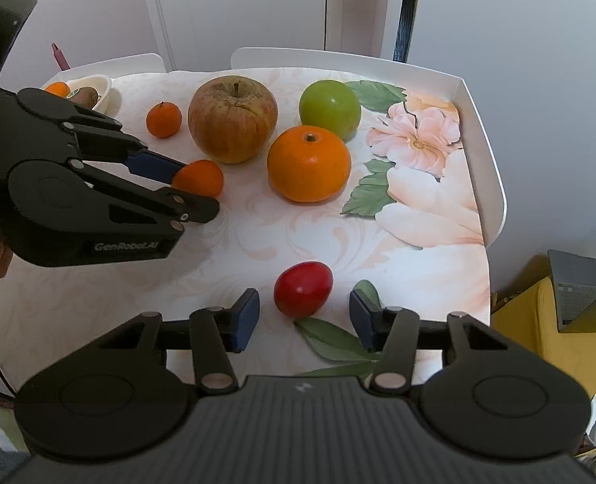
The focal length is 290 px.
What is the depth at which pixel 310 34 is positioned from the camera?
962mm

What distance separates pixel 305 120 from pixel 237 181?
0.245 feet

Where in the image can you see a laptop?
[580, 295]

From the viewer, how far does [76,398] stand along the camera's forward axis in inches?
1.68

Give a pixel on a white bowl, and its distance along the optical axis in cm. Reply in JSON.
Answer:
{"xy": [103, 86], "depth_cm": 29.2}

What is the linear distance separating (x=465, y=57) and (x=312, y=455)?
16.77 inches

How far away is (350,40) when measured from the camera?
95.0 cm

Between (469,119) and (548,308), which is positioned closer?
(469,119)

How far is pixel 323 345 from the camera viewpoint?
0.517 feet

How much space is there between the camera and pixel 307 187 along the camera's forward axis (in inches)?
7.38

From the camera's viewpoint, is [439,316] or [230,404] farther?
[439,316]

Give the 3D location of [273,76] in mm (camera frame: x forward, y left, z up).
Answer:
(297, 29, 188)

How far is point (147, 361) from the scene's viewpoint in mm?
60

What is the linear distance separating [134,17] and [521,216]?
5.100 feet

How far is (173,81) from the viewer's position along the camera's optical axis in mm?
314

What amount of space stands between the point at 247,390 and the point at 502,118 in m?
0.479

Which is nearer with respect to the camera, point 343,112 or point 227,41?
point 343,112

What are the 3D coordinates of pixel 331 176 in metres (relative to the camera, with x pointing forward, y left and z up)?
(0.184, -0.021, 0.042)

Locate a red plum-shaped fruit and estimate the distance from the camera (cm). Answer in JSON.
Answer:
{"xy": [304, 287], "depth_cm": 15.1}

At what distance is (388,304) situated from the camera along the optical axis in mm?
167
